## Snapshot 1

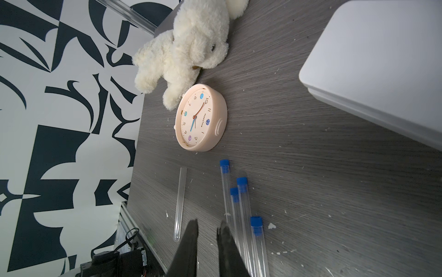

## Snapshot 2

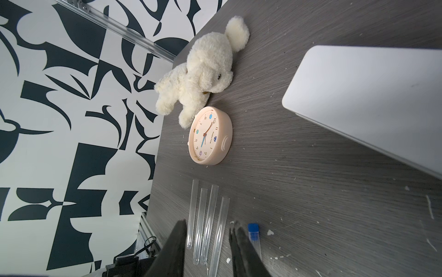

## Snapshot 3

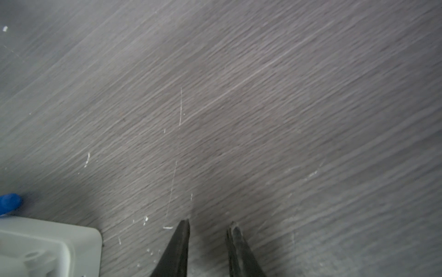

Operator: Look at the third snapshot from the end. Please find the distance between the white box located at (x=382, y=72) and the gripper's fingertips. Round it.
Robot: 15 cm
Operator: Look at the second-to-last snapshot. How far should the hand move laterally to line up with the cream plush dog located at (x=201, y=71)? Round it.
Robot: 3 cm left
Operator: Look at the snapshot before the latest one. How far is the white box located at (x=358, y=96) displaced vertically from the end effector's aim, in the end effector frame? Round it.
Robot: 6 cm up
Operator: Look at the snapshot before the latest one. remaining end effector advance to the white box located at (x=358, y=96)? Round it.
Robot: 7 cm
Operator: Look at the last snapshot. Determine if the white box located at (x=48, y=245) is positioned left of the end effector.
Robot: yes
